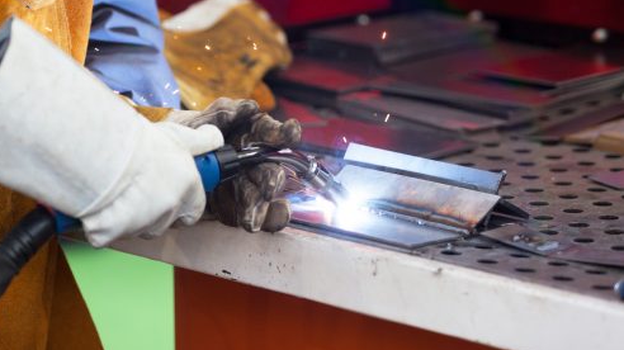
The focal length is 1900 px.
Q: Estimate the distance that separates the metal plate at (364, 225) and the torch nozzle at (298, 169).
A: About 0.3 feet.
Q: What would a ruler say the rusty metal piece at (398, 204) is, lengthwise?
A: About 0.8 feet.
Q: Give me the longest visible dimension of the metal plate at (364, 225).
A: About 0.6 feet.
